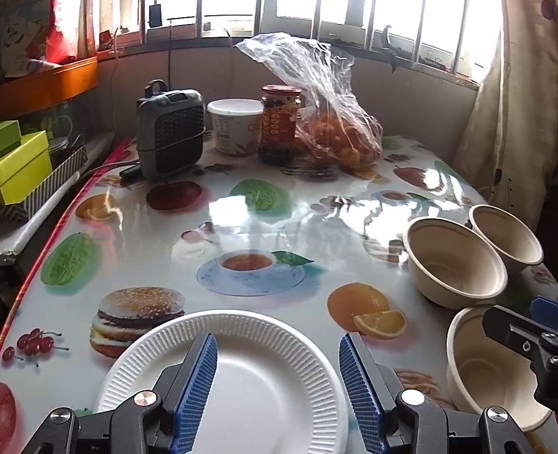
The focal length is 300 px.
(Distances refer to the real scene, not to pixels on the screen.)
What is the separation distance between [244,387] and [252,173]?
1.164ft

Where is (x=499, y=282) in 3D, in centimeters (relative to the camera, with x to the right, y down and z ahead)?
(23.4, 5.0, 25.1)

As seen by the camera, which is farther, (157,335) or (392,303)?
(392,303)

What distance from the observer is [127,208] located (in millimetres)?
384

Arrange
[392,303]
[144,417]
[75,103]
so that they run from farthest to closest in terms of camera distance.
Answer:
[75,103] → [392,303] → [144,417]

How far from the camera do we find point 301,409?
0.577 ft

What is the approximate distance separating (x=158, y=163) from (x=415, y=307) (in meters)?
0.393

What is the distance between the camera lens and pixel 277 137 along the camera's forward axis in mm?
493

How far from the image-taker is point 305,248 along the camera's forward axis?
34.3 centimetres

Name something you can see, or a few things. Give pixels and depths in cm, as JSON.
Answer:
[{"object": "white tub", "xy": [235, 124], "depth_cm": 50.5}, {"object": "jar", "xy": [279, 123], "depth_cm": 47.9}, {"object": "small heater", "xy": [170, 135], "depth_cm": 41.2}, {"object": "table", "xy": [278, 217], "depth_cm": 38.7}]

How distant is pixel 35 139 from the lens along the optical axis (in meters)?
0.393

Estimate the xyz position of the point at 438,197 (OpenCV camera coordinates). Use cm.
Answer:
(28.7, -6.0, 49.0)

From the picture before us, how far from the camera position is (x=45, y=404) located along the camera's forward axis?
159mm

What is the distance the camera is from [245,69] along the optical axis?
66.4 cm

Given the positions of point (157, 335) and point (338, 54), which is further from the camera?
point (338, 54)

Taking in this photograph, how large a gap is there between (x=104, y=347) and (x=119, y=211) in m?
0.219

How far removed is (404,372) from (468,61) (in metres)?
0.971

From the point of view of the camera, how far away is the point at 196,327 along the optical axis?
22.2 centimetres
